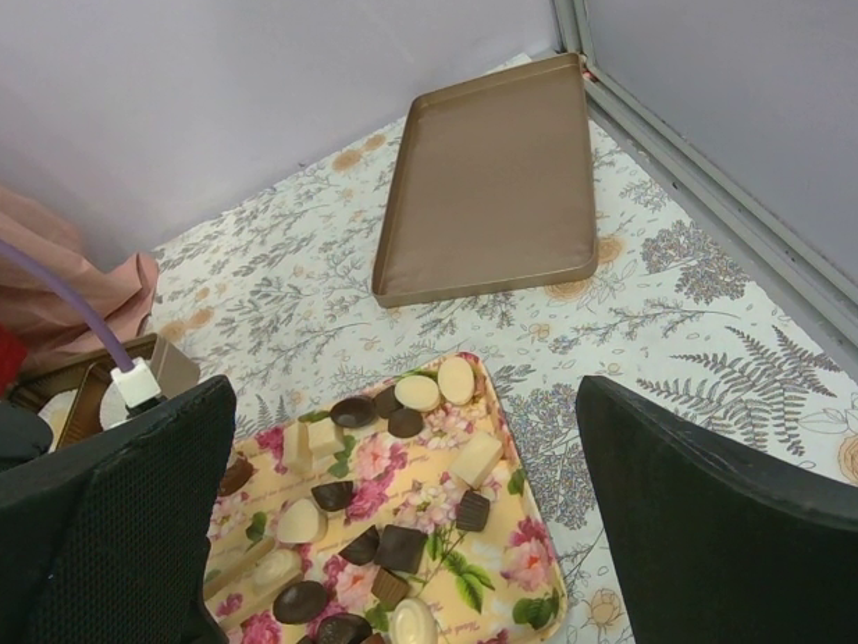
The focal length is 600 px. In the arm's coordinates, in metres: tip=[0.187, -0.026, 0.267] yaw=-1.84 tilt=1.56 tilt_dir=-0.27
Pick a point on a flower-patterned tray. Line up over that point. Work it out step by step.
Flower-patterned tray: pixel (488, 580)
Where the gripper would land: (581, 624)
Gap right in the picture ≈ -0.052 m
Gap up in the picture ≈ 0.029 m
Picture right, in the arm's axes = (cos(yaw), sin(yaw)) = (cos(-1.84), sin(-1.84)) = (-0.266, -0.964)
Picture up, in the arm's axes = (-sin(yaw), cos(yaw)) = (0.964, -0.266)
Move = gap right × picture right + gap up × picture up = -0.052 × (-0.266, -0.964) + 0.029 × (0.964, -0.266) = (0.042, 0.042) m
Target = tip + move = (0.187, -0.026) + (0.042, 0.042) = (0.229, 0.016) m
Length of the move = √(0.042² + 0.042²) = 0.059 m
Already lined up (within 0.02 m)? 0.059 ≥ 0.02, so no
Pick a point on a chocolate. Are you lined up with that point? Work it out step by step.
Chocolate: pixel (299, 602)
Where the gripper would land: (581, 624)
Gap right in the picture ≈ -0.179 m
Gap up in the picture ≈ 0.025 m
Picture right, in the arm's axes = (cos(yaw), sin(yaw)) = (cos(-1.84), sin(-1.84)) = (-0.266, -0.964)
Picture up, in the arm's axes = (-sin(yaw), cos(yaw)) = (0.964, -0.266)
Move = gap right × picture right + gap up × picture up = -0.179 × (-0.266, -0.964) + 0.025 × (0.964, -0.266) = (0.072, 0.166) m
Target = tip + move = (0.187, -0.026) + (0.072, 0.166) = (0.259, 0.140) m
Length of the move = √(0.072² + 0.166²) = 0.181 m
Lined up (within 0.02 m)? 0.181 ≥ 0.02, so no
